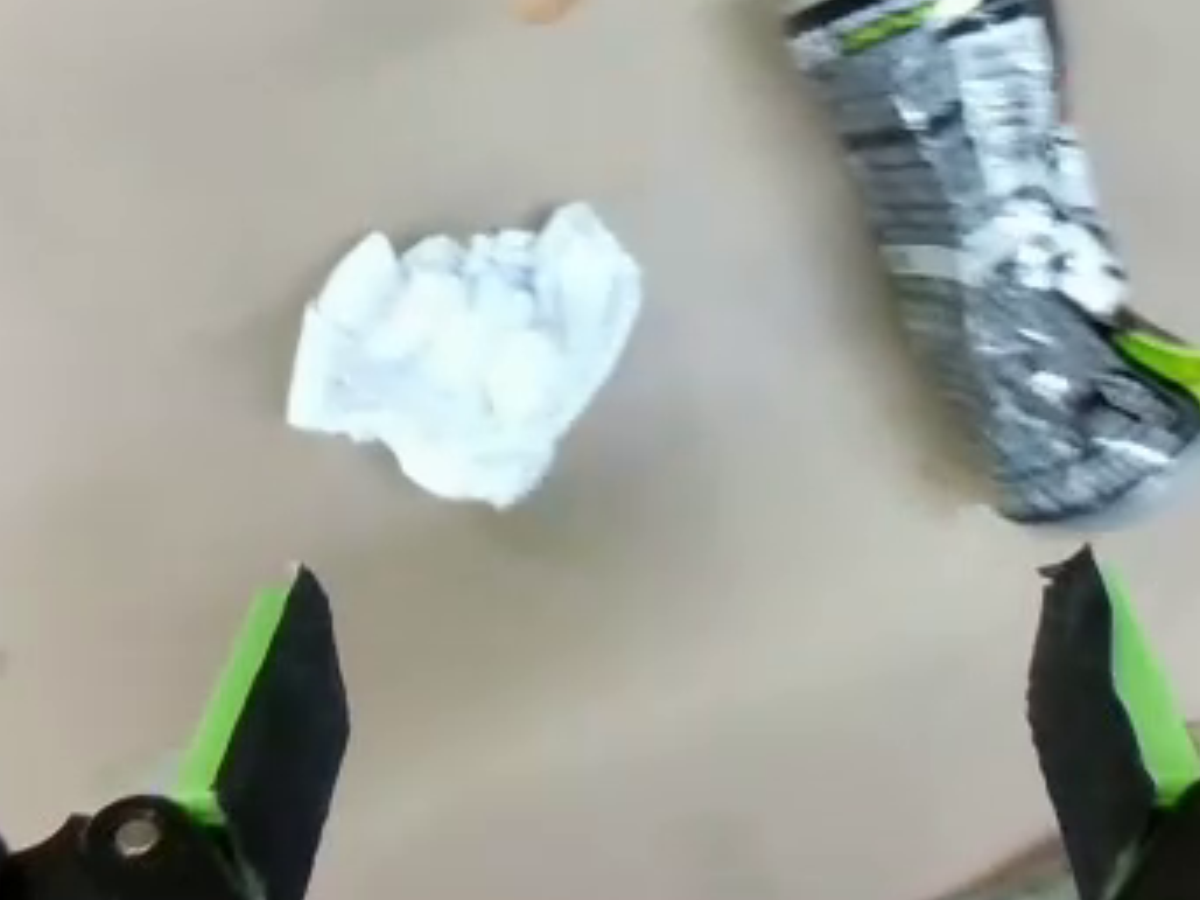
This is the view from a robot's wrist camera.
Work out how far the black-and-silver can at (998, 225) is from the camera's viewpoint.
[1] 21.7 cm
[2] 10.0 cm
[1]
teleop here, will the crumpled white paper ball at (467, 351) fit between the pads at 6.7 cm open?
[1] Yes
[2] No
[1]
